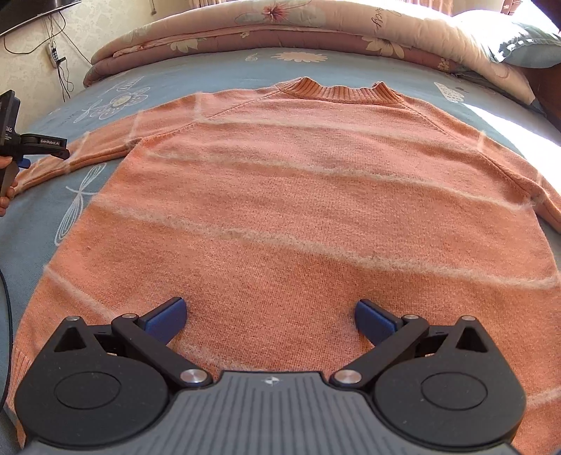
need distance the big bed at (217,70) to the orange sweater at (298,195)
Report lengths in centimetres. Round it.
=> Approximately 52 centimetres.
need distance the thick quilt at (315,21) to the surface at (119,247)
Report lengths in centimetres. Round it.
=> Approximately 85 centimetres.
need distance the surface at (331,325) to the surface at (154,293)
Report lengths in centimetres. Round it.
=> Approximately 12 centimetres.
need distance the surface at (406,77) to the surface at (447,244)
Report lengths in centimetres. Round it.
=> Approximately 52 centimetres.
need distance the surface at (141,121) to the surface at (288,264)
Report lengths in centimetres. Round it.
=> Approximately 35 centimetres.
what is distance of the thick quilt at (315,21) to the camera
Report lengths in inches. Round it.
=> About 23 inches from the camera.
